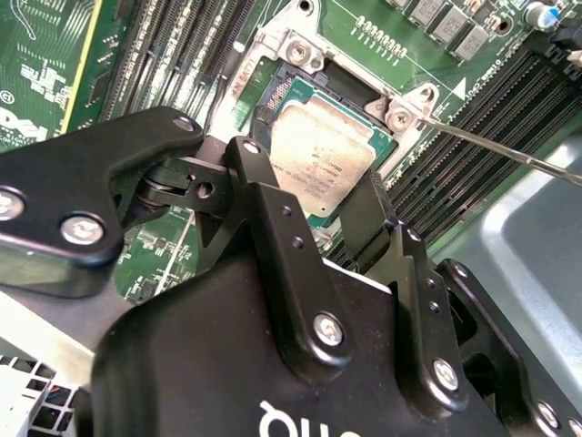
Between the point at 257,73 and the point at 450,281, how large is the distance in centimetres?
10.1

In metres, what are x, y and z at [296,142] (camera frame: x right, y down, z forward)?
(0.003, -0.029, 0.141)

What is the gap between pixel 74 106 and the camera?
110 mm

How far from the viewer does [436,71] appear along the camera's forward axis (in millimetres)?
135

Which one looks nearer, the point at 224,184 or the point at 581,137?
the point at 224,184

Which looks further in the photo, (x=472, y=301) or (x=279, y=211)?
(x=472, y=301)

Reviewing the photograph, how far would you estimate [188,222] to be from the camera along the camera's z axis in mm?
178

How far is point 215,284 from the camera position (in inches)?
2.85

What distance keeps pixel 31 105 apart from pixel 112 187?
0.321 ft

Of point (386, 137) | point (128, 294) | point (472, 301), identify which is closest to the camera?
point (472, 301)

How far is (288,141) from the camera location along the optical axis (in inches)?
5.55

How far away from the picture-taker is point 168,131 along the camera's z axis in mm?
102

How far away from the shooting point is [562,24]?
11.8cm

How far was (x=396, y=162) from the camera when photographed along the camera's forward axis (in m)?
0.157

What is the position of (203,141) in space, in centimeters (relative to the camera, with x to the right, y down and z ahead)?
(-2.8, -2.5, 12.0)

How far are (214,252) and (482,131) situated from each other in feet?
0.385

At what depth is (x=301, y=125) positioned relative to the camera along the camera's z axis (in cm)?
13.7

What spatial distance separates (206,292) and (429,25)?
0.118m

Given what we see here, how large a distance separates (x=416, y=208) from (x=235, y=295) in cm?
12.2

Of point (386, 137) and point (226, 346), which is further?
point (386, 137)

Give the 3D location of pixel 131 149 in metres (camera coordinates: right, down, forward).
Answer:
(-0.038, -0.016, 0.088)

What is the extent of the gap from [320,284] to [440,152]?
0.104 metres

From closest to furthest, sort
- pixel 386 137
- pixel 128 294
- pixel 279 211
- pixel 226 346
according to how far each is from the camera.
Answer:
pixel 226 346 → pixel 279 211 → pixel 386 137 → pixel 128 294
